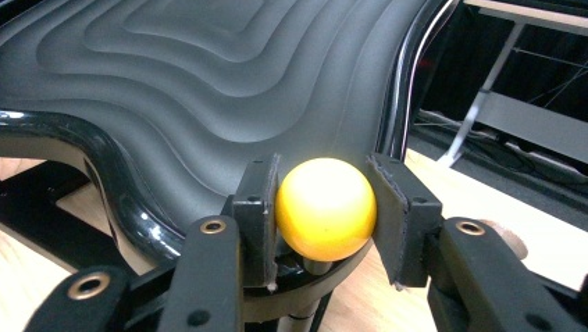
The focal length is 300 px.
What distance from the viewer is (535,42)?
138.5 cm

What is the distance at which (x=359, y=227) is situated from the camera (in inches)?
3.32

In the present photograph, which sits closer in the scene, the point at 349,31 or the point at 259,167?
the point at 259,167

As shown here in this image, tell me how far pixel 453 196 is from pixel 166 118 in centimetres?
29.8

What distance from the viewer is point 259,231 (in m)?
0.074

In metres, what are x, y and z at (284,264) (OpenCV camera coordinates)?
(-0.003, 0.029, 0.089)

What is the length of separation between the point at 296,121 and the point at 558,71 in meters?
1.764

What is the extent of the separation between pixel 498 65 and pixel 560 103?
1.455 ft

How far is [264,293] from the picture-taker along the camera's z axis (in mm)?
83

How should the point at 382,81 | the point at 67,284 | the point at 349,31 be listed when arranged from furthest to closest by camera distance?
the point at 349,31 > the point at 382,81 > the point at 67,284

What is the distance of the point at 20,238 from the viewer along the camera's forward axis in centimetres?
20.9

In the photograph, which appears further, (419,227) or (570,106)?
(570,106)

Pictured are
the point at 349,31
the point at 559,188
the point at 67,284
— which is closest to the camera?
the point at 67,284

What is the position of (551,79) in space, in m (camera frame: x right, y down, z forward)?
(1.198, -0.402, 1.402)

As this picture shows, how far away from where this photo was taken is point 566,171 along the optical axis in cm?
162.7

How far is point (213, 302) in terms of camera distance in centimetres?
4.9

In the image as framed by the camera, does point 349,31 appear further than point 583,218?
No

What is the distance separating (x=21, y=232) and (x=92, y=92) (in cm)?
11.9

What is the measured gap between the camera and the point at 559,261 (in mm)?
270

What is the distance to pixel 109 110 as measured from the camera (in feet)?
0.551

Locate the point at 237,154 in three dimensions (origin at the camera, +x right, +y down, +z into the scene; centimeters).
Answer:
(-2.8, -0.5, 14.7)

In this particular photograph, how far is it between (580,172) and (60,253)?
2.206 metres

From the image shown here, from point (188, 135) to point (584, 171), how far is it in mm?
2144
